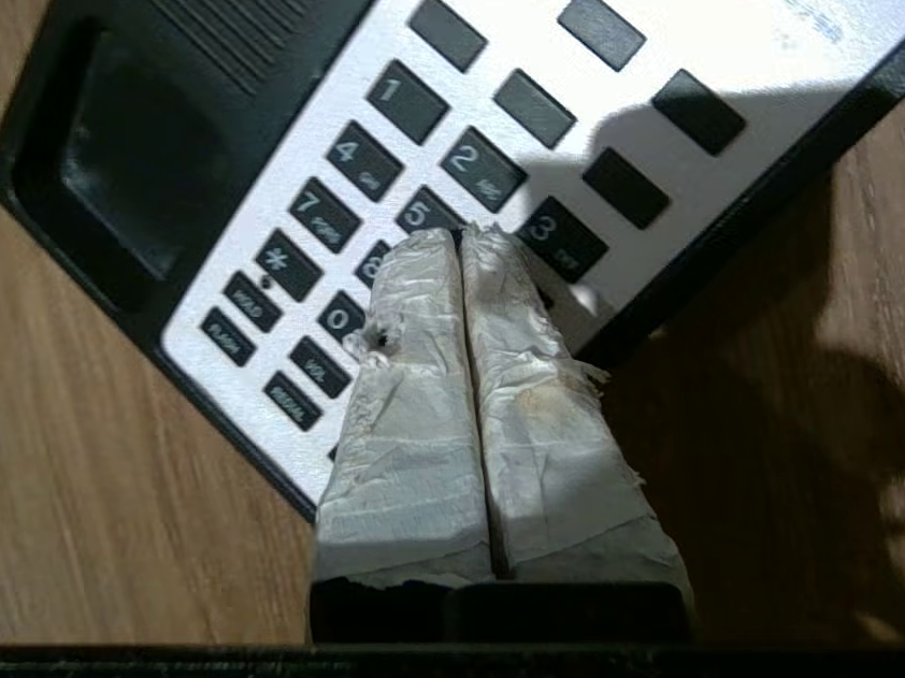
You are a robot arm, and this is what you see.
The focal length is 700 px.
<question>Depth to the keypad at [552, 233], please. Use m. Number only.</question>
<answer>0.134</answer>
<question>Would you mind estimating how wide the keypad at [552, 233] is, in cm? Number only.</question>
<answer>1.0</answer>
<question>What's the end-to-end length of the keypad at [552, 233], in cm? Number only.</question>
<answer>1.5</answer>
